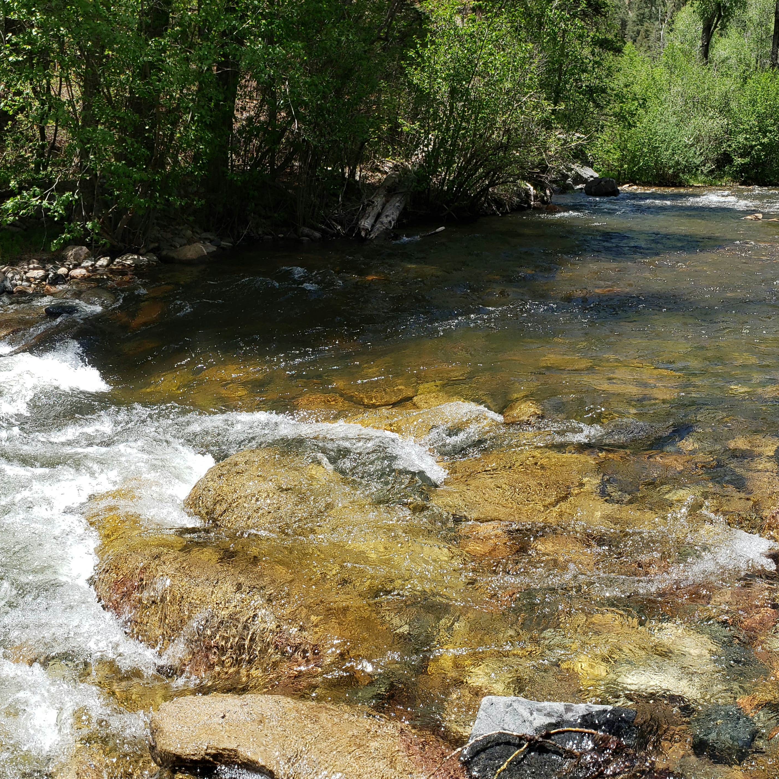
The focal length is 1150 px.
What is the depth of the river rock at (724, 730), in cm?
440.2
